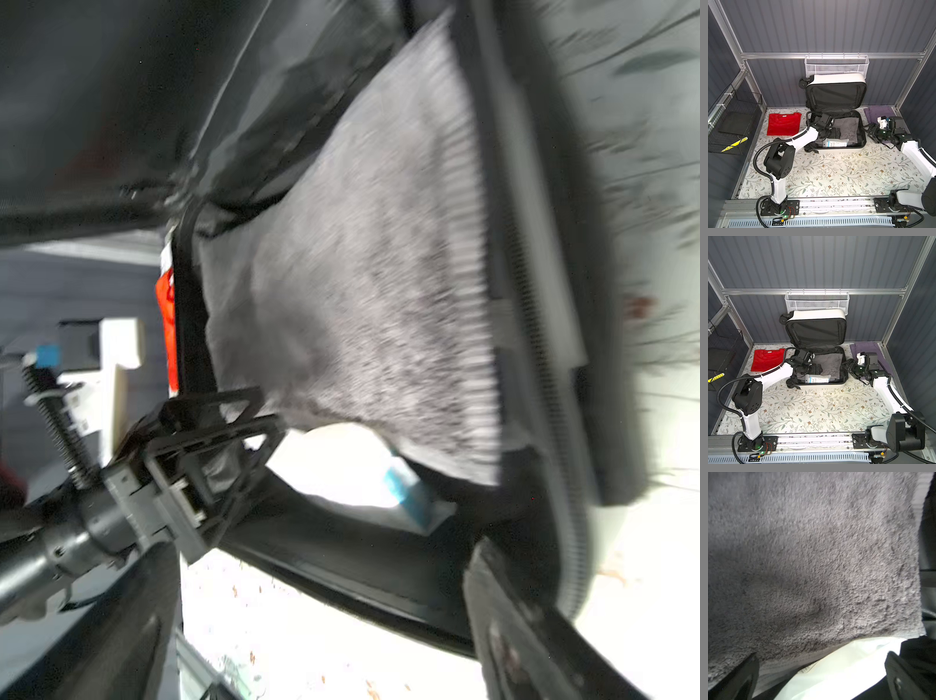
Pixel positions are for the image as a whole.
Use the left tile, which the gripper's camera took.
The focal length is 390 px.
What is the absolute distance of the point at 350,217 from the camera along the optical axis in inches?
10.08

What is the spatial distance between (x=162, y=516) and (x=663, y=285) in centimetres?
27.9

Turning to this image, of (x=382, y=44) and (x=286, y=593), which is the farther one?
(x=286, y=593)

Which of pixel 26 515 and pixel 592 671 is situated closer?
pixel 592 671

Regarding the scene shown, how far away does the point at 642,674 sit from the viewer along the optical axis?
20.9 cm

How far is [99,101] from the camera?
10.30 inches

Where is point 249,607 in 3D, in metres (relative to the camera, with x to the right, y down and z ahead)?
(-0.136, 0.321, 0.522)

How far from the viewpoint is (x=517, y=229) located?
14.3 centimetres

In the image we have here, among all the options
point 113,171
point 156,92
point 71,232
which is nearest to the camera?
point 156,92

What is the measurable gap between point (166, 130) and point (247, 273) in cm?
13.0

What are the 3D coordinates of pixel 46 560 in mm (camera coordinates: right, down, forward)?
(-181, 117, 224)

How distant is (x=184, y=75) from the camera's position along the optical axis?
27.5 centimetres

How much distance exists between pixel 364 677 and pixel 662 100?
441 mm

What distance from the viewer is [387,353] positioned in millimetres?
227

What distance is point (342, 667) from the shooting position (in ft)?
1.25

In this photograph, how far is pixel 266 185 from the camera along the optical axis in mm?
379

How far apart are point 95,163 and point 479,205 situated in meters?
0.32
